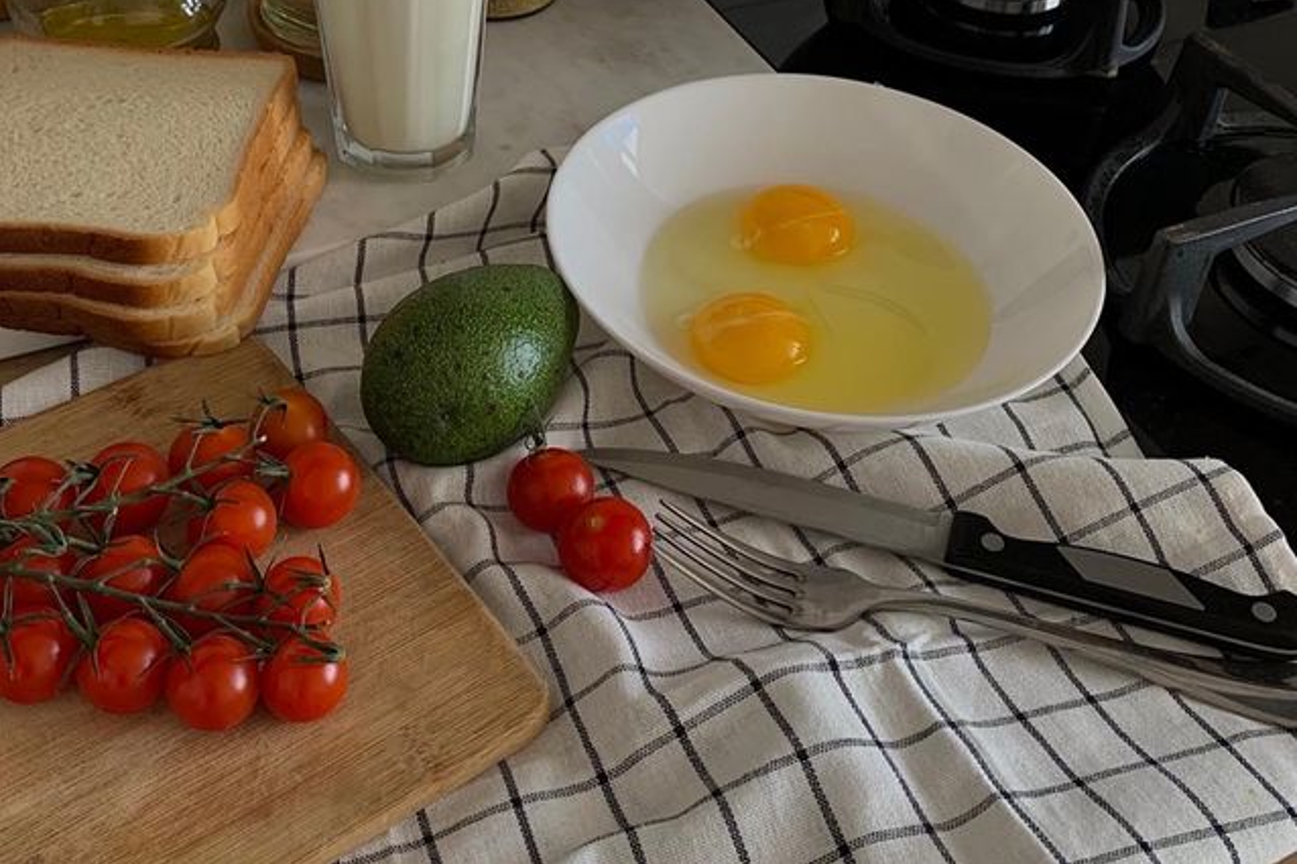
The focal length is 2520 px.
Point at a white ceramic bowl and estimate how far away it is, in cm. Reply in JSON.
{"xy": [836, 159], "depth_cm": 101.8}
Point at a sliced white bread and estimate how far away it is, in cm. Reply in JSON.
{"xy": [165, 320], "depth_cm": 91.6}
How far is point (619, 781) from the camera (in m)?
0.803
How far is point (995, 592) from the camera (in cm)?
85.6
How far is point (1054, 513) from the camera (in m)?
0.867
